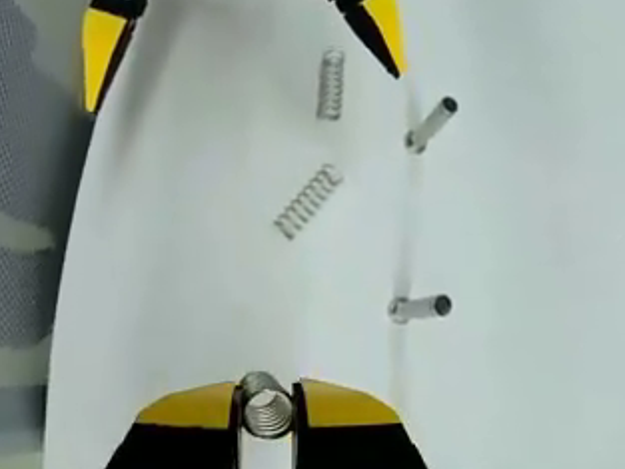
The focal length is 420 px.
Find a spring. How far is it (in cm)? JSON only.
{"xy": [326, 178], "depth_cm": 26.7}
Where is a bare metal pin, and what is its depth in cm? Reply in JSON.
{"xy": [446, 106], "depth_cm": 22.5}
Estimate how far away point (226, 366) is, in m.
0.23
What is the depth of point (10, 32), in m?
0.23
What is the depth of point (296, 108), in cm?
28.3
